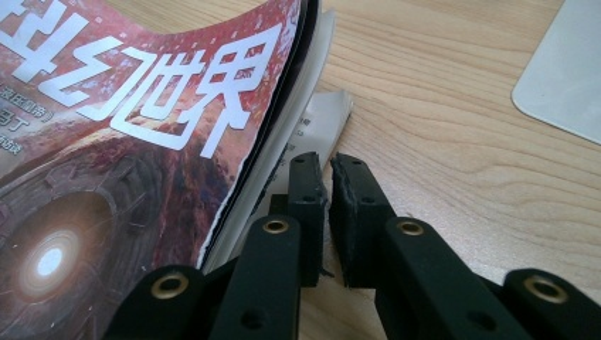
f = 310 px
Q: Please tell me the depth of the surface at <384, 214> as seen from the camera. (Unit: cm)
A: 7 cm, roughly.
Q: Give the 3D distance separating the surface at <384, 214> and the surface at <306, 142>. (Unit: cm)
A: ~4 cm
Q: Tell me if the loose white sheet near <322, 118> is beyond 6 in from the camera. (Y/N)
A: N
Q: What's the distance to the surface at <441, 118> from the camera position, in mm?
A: The depth is 123 mm.
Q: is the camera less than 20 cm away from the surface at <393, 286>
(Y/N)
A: Y
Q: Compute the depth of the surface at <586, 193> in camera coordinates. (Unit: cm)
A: 10 cm, roughly.
